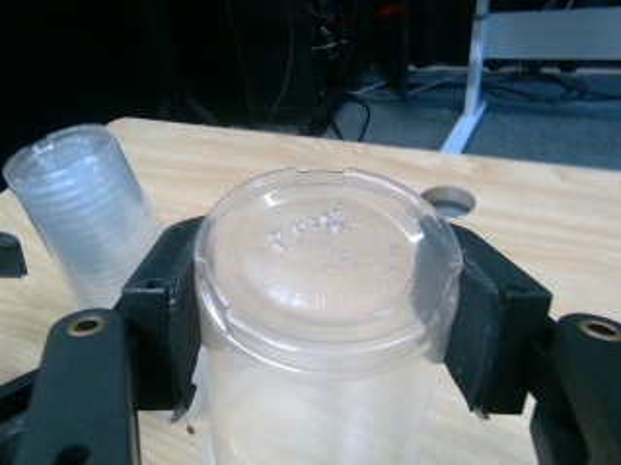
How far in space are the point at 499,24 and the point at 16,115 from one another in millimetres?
1563

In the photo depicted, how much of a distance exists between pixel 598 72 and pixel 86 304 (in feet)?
7.31

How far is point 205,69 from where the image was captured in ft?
5.45

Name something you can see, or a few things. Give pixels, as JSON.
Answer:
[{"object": "single clear cup", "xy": [328, 261]}]

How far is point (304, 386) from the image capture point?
0.07 meters

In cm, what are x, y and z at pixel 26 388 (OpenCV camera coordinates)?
(-4.5, 2.5, 6.3)

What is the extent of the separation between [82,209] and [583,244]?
0.35 m

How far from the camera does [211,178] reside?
499mm

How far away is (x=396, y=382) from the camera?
0.252ft

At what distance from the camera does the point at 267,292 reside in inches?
3.07

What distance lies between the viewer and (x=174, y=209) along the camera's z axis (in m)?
0.46

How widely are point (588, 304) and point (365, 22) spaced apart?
1999 mm

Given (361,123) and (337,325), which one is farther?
(361,123)

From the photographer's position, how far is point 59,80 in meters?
1.25

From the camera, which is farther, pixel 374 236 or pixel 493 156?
pixel 493 156

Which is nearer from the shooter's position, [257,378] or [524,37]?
[257,378]

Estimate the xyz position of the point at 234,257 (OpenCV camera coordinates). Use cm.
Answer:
(-1.5, 0.5, 8.3)

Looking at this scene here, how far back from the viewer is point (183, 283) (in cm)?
7.5
